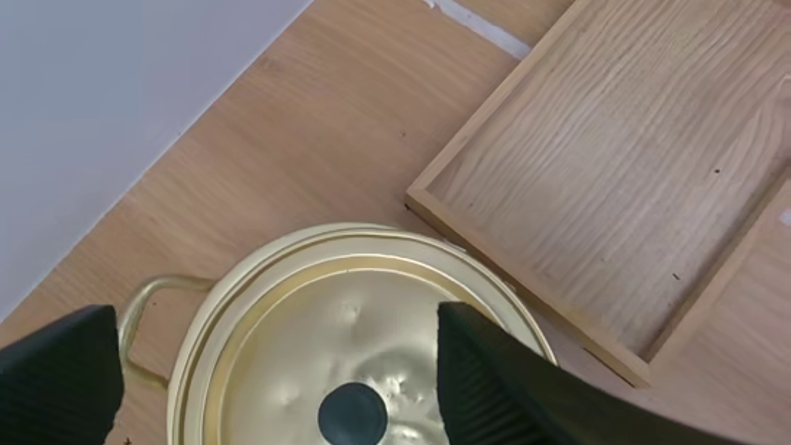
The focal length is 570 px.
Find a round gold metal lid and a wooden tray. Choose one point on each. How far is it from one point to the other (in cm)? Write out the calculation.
Round gold metal lid: pixel (335, 308), depth ~ 26.3 cm
Wooden tray: pixel (619, 165), depth ~ 32.9 cm
Gap in the image plane ~ 18.0 cm
Depth gap = 32.9 - 26.3 = 6.6 cm
Total distance = sqrt(gap in the image plane**2 + depth gap**2) = sqrt(18.0**2 + 6.6**2) = 19.2 cm
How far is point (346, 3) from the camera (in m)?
0.400
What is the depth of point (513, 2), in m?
0.383
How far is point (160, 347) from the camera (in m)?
0.338
